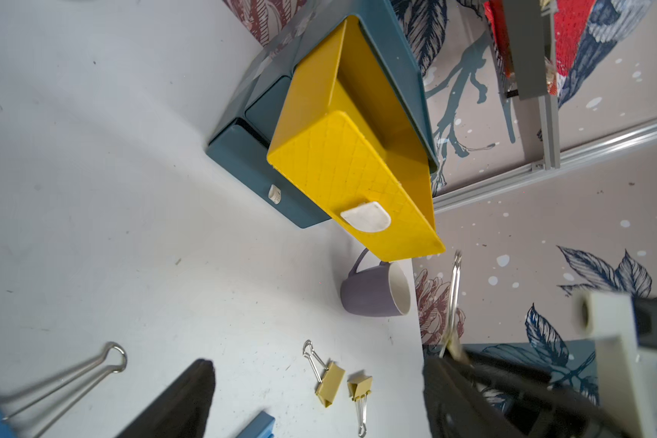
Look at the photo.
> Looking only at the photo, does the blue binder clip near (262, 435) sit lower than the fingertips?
Yes.
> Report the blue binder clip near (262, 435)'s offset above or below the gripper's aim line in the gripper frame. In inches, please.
It's 8.6 in down in the gripper's frame.
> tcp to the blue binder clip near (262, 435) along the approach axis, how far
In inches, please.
It's 3.2 in.
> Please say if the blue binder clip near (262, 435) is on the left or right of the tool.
The answer is left.
